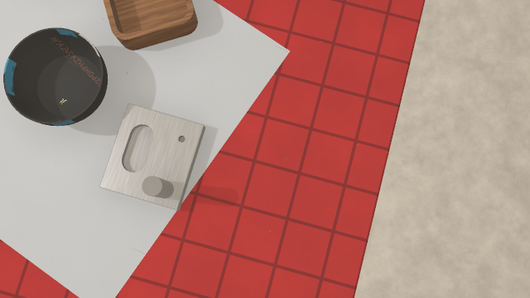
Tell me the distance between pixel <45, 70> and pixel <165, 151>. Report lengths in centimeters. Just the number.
14
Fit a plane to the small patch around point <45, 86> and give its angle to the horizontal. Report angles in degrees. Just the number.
0
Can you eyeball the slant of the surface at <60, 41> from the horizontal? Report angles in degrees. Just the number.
70
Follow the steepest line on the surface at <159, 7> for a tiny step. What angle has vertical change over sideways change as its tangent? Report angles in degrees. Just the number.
0
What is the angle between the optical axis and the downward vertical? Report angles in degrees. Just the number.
8
